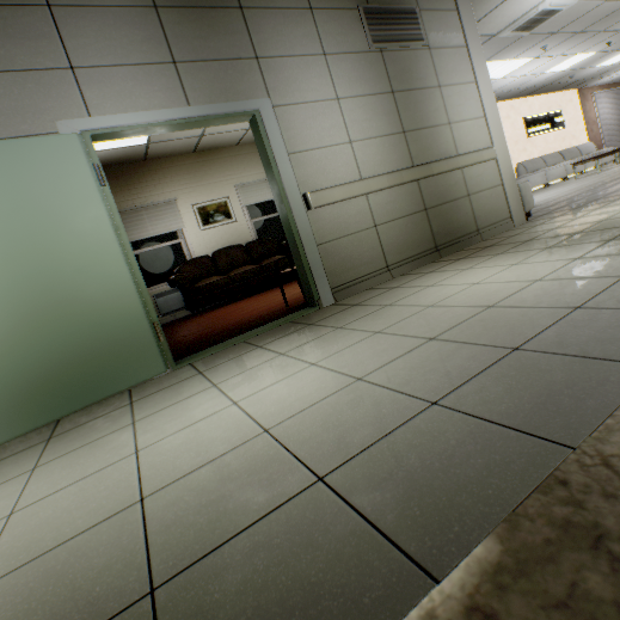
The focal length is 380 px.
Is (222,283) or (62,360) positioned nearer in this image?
(62,360)

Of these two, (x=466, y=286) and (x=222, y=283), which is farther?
(x=222, y=283)

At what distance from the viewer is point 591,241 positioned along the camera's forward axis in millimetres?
3005

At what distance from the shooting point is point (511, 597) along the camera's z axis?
0.70 metres

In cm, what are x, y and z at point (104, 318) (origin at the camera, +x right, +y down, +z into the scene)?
(-160, 5, 307)

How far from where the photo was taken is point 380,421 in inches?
56.3

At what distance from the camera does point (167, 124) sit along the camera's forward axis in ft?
10.9

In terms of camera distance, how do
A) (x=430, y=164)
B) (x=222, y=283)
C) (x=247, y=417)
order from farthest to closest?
(x=222, y=283)
(x=430, y=164)
(x=247, y=417)

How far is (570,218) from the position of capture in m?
4.54

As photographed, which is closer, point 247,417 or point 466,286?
point 247,417

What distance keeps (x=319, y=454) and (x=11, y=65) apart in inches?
142

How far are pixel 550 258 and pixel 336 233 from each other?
2034 millimetres

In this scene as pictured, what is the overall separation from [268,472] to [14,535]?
101 centimetres

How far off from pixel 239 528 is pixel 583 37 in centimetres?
1198

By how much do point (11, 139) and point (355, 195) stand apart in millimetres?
2988

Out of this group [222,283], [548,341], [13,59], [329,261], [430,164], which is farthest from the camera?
[222,283]

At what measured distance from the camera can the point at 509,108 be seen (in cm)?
1273

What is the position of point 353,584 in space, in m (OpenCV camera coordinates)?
(0.09, 0.57, 0.84)

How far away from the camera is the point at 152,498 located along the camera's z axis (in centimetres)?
145

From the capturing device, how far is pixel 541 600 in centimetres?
68

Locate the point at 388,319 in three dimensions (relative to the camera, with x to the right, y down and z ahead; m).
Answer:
(0.57, 0.06, 2.74)

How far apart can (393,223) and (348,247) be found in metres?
0.71

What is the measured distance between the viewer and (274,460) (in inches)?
55.9
